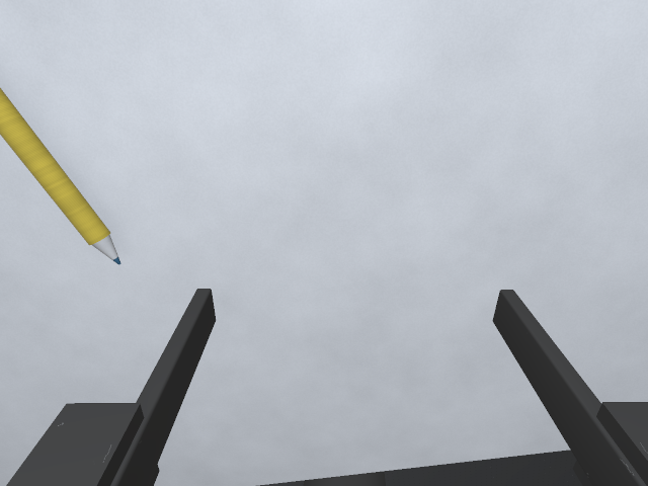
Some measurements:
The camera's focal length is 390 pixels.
[INFO] relative depth the spot at pixel [357, 465] wrt the pen seen at [22, 140]: 0.101 meters
[INFO] the spot at pixel [80, 37] vs the spot at pixel [473, 427] closest: The spot at pixel [80, 37]
[INFO] the spot at pixel [479, 375] vs the spot at pixel [427, 173] depth delta: 0.052 meters
